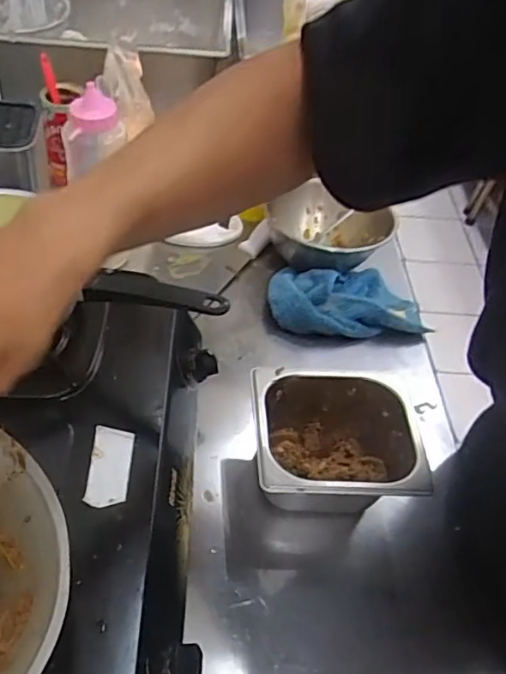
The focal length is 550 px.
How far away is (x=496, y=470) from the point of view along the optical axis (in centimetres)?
61.8

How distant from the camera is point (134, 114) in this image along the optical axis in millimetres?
973

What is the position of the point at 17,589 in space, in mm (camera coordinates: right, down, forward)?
(-171, 183, 347)

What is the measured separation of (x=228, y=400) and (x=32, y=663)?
1.732 feet

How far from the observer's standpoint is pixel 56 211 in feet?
1.024

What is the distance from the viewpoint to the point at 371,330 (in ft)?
2.805

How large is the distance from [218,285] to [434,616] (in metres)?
0.547

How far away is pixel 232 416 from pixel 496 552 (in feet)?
1.199

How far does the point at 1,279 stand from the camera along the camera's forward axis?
295mm

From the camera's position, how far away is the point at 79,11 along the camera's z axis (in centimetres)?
125.6

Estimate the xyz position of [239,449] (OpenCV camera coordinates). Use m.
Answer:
(-0.021, 0.166, 0.775)

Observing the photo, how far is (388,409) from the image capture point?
26.26 inches

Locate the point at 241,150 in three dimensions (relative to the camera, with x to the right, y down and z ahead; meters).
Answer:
(-0.013, -0.109, 0.388)

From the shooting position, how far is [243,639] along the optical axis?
50.9 centimetres

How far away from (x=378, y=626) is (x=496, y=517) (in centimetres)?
16.9

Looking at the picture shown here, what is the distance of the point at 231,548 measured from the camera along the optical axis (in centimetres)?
65.8
